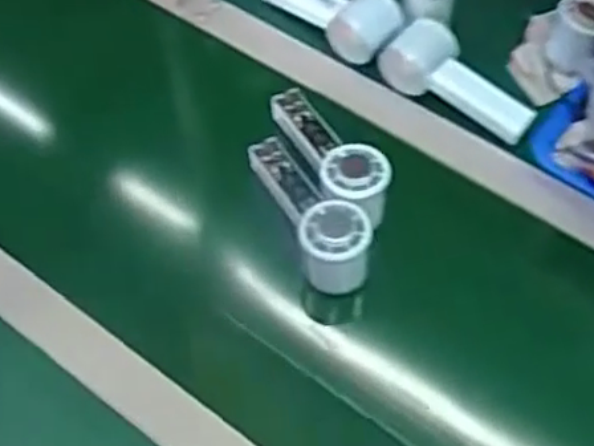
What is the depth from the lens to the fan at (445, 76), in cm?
81.6
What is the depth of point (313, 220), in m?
0.691
